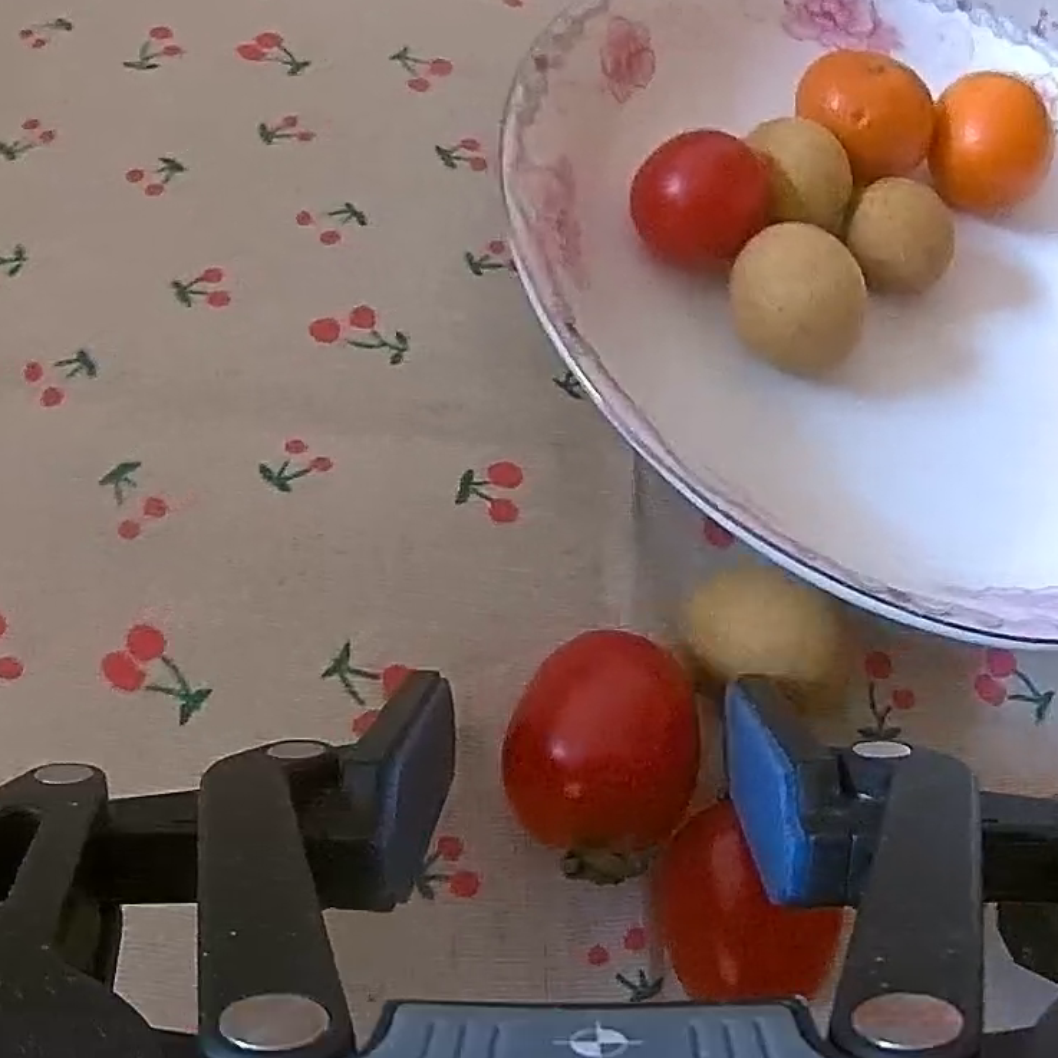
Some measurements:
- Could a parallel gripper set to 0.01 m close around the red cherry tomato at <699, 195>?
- No
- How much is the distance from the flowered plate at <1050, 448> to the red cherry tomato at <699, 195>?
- In the real scene, the flowered plate at <1050, 448> and the red cherry tomato at <699, 195> are separated by 0.094 m, point to point.
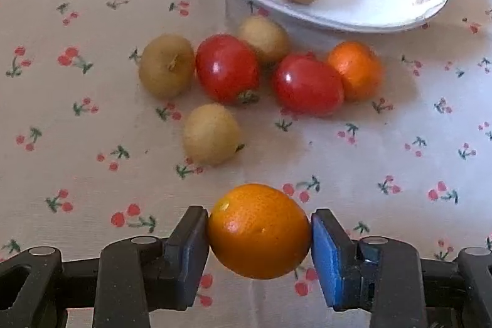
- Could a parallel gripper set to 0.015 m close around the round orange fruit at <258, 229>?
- No
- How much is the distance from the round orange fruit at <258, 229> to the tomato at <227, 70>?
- In the real scene, the round orange fruit at <258, 229> and the tomato at <227, 70> are separated by 0.093 m, point to point.
